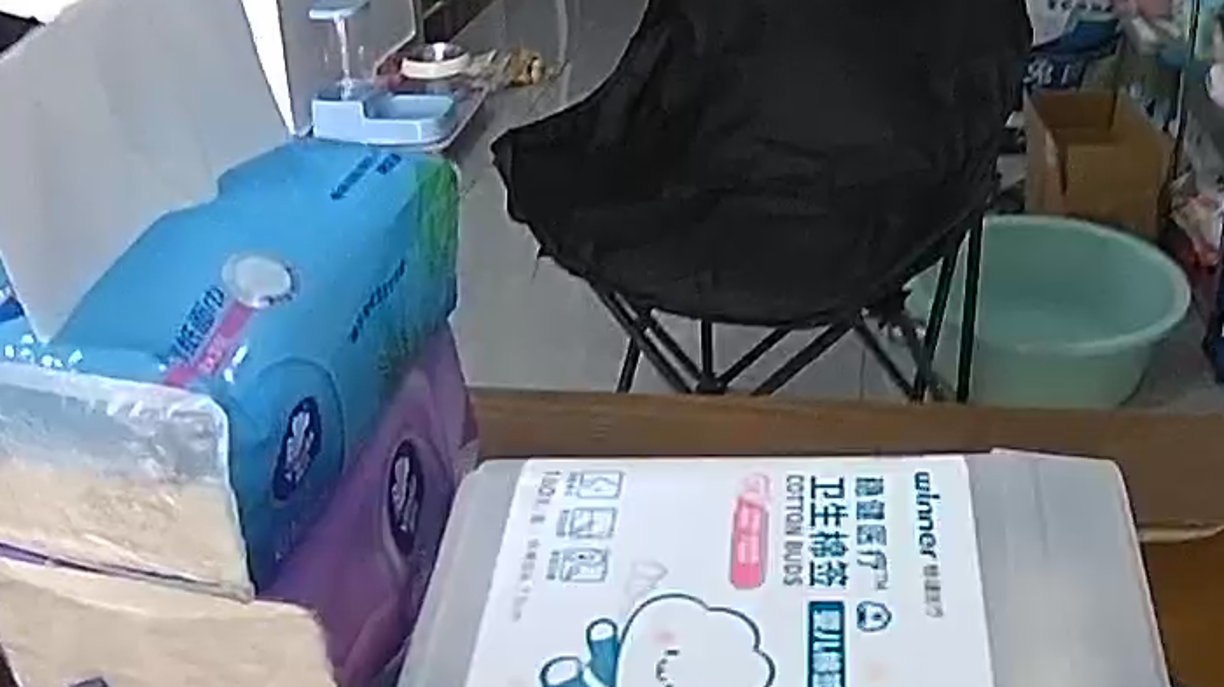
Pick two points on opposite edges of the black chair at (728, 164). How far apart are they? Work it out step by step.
True size ≈ 54.5 cm
Endpoints: (494, 143), (999, 190)
Size in the image = √((999 − 494)² + (190 − 143)²) = 507 px
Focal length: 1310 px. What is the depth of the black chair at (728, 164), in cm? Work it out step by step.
Distance = focal length × true size ÷ size in the image = 1310 × 54.5 ÷ 507 = 140.8 cm
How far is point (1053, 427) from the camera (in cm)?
42.9
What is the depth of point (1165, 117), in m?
2.175
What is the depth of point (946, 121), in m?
1.449
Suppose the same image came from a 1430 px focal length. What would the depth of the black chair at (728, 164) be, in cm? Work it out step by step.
Distance = focal length × true size ÷ size in the image = 1430 × 54.5 ÷ 507 = 153.7 cm
